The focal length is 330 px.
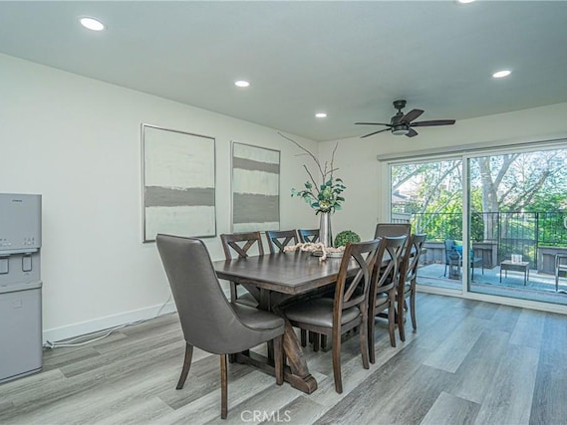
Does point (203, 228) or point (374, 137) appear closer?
point (203, 228)

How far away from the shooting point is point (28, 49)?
2595 mm

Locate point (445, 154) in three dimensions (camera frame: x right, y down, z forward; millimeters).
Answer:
(2297, -816, 4602)

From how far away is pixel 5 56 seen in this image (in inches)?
106

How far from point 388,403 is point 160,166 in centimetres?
311

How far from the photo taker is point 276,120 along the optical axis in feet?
15.3

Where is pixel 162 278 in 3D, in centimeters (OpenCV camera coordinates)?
(-137, 75, 375)

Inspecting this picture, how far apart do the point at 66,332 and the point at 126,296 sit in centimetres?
59

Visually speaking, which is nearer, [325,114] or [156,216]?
[156,216]

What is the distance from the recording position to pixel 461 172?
456 cm

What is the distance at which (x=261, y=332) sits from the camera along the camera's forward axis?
1.96 meters

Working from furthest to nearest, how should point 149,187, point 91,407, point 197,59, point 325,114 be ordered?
point 325,114, point 149,187, point 197,59, point 91,407

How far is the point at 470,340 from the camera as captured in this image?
2.96 m

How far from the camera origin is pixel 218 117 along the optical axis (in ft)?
14.1

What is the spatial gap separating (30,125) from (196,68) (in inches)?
58.4

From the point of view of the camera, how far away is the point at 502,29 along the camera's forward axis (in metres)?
2.24

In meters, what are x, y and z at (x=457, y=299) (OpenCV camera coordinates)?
(2.36, 1.17, 4.41)

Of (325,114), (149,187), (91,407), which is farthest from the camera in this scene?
(325,114)

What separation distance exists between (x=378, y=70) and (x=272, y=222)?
9.22ft

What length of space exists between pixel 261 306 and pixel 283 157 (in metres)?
3.27

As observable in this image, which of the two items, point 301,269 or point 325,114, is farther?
point 325,114

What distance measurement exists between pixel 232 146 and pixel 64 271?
2.41 metres

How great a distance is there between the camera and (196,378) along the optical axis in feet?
7.58
